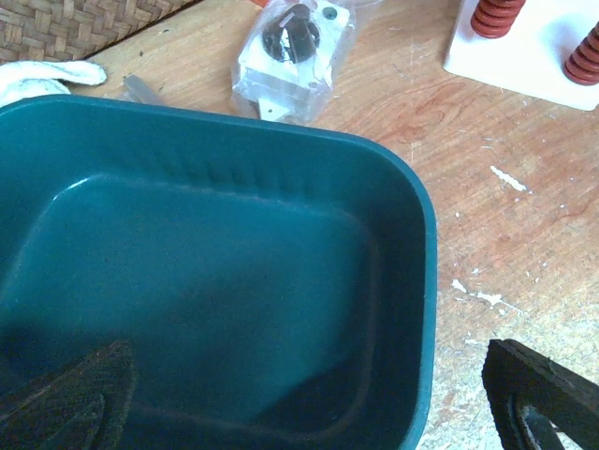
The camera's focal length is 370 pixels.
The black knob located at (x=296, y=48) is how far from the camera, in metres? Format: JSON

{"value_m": 0.238}

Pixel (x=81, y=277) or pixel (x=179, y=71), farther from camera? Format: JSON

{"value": "pixel (x=179, y=71)"}

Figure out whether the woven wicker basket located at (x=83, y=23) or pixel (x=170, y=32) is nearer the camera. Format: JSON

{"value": "woven wicker basket located at (x=83, y=23)"}

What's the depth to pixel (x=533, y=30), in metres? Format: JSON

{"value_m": 0.294}

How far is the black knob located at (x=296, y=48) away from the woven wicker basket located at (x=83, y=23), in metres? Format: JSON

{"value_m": 0.161}

